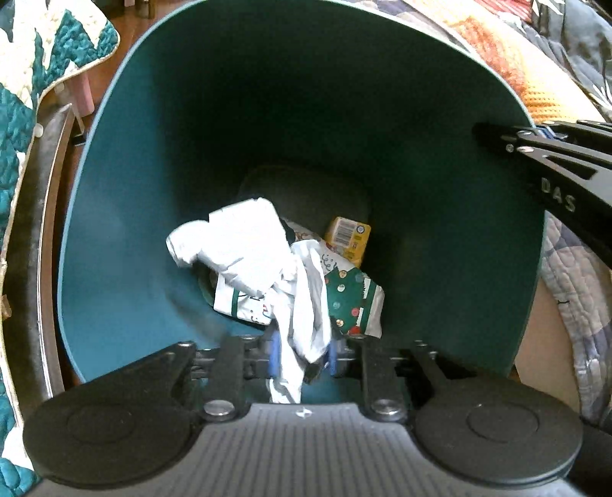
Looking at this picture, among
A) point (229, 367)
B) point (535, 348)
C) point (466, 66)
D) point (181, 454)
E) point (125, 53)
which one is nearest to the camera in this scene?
point (181, 454)

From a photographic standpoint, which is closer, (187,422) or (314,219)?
(187,422)

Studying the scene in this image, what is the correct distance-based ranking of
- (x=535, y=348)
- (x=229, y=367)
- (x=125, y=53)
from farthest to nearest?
(x=125, y=53) → (x=535, y=348) → (x=229, y=367)

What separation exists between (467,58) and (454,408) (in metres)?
0.139

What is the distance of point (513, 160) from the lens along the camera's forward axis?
0.113 meters

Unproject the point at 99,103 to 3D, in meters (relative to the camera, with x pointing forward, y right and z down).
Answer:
(0.487, -0.489, -0.363)

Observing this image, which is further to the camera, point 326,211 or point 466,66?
point 326,211

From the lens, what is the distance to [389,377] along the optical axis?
71 mm

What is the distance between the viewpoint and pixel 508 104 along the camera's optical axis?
0.100 m

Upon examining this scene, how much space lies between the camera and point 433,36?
0.089 m

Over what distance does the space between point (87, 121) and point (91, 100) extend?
0.054m

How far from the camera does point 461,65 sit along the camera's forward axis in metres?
0.100

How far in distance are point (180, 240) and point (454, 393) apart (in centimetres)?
14.8

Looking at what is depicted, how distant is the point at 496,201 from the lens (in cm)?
13.7

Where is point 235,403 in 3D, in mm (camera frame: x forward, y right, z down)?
(60, -16, 36)

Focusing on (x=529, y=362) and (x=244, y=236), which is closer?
(x=244, y=236)

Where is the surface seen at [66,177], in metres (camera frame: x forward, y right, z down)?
(0.386, -0.444, -0.143)

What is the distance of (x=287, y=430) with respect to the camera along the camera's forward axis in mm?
52

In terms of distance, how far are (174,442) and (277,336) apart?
0.075 m

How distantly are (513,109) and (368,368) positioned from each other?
137 millimetres

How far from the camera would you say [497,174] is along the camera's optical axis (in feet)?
0.433

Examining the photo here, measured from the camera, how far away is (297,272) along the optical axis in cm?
14.0

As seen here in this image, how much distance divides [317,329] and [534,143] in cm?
13.7
